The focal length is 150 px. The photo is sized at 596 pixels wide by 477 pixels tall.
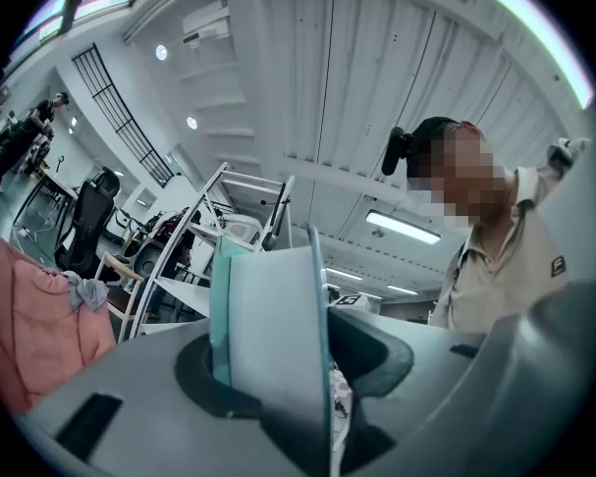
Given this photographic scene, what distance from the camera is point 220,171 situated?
1082mm

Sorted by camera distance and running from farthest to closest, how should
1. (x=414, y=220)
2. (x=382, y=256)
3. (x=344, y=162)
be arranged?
(x=382, y=256), (x=414, y=220), (x=344, y=162)

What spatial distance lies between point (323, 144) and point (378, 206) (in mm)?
1362

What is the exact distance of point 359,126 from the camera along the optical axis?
131.2 centimetres

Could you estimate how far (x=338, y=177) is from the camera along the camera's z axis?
1.95 metres

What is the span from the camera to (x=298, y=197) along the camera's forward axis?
2831 millimetres

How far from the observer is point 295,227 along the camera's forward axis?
4011 millimetres

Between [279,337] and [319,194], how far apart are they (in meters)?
2.66

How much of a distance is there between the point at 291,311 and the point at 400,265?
15.248 ft

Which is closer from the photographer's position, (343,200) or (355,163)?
(355,163)

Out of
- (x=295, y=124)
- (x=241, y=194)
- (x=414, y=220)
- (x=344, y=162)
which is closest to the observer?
(x=241, y=194)

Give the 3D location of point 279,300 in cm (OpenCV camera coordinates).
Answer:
(-1.1, 3.7, 8.4)

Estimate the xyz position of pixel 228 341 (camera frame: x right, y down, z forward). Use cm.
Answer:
(-4.3, 6.6, 7.8)

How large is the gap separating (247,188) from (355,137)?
4.491 feet

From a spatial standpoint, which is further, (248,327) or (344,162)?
(344,162)

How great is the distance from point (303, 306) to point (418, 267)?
4.73m

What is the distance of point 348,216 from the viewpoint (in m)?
2.83

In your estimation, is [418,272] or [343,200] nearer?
[343,200]

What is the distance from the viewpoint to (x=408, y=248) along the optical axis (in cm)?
302.9

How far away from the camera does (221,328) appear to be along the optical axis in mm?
76

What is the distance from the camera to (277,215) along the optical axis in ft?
3.03

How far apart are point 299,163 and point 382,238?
2.43 m

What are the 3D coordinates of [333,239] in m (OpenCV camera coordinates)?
(0.927, 0.041, 3.822)
